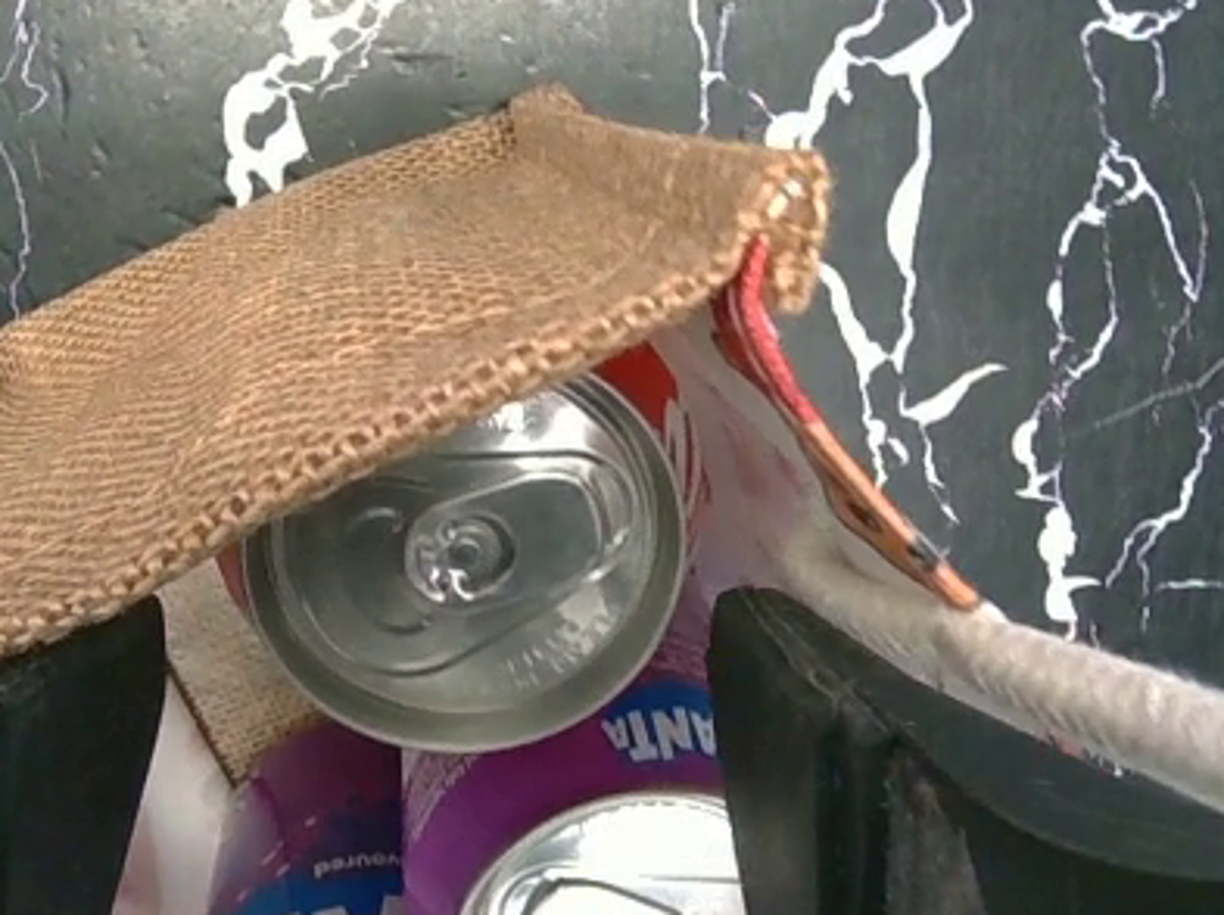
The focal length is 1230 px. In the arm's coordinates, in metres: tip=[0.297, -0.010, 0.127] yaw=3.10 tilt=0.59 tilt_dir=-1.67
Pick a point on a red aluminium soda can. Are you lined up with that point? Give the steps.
Red aluminium soda can: pixel (484, 589)
Where the gripper would land: (437, 607)
Error right in the picture ≈ 0.006 m
Error up in the picture ≈ 0.003 m
Picture right, in the arm's axes = (cos(yaw), sin(yaw)) = (cos(3.10), sin(3.10)) = (-0.999, 0.042)
Picture up, in the arm's axes = (-sin(yaw), cos(yaw)) = (-0.042, -0.999)
Move = error right × picture right + error up × picture up = 0.006 × (-0.999, 0.042) + 0.003 × (-0.042, -0.999) = (-0.006, -0.003) m
Target = tip + move = (0.297, -0.010) + (-0.006, -0.003) = (0.291, -0.013) m
Distance to move = √((-0.006)² + (-0.003)²) = 0.007 m
Lined up (within 0.02 m)? 0.007 < 0.02, so yes
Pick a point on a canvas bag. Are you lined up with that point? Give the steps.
Canvas bag: pixel (365, 300)
Where the gripper would land: (437, 607)
Error right in the picture ≈ -0.008 m
Error up in the picture ≈ 0.038 m
Picture right, in the arm's axes = (cos(yaw), sin(yaw)) = (cos(3.10), sin(3.10)) = (-0.999, 0.042)
Picture up, in the arm's axes = (-sin(yaw), cos(yaw)) = (-0.042, -0.999)
Move = error right × picture right + error up × picture up = -0.008 × (-0.999, 0.042) + 0.038 × (-0.042, -0.999) = (0.006, -0.038) m
Target = tip + move = (0.297, -0.010) + (0.006, -0.038) = (0.303, -0.048) m
Distance to move = √(0.006² + (-0.038)²) = 0.038 m
Lined up (within 0.02 m)? 0.038 ≥ 0.02, so no
